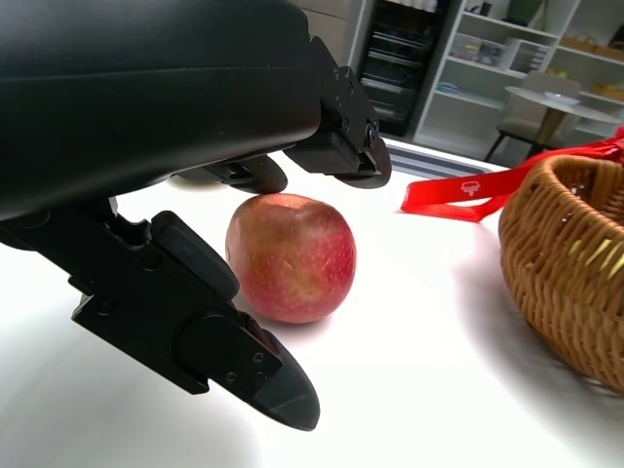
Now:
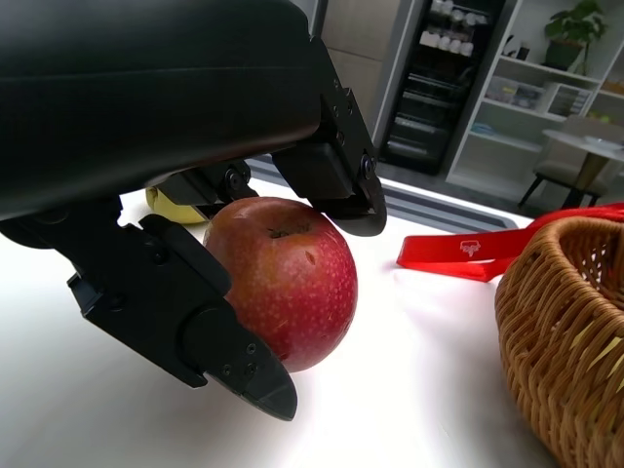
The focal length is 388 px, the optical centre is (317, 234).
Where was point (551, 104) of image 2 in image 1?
[512, 61]
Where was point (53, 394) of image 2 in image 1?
hidden
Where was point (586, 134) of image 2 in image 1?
[545, 89]
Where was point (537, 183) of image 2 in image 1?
[500, 140]
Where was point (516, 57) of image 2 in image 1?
[479, 12]
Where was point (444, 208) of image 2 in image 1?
[430, 160]
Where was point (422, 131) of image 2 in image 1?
[388, 91]
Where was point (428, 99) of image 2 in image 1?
[393, 59]
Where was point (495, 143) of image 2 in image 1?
[460, 102]
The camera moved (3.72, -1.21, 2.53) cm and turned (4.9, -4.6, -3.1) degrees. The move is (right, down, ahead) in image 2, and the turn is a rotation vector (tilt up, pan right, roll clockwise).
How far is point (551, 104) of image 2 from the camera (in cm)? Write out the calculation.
Same point in image 1: (512, 61)
Lens distortion: small
Without the rotation = (512, 61) rotated by (-4.9, 4.6, 3.1) degrees = (554, 104)
Disparity in x = 554 - 551 = 3 px, too small to triangulate
Estimated depth ≈ 342.3 cm
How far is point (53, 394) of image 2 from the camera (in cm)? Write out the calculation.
Same point in image 1: hidden, so can't triangulate
Estimated depth ≈ 16.0 cm
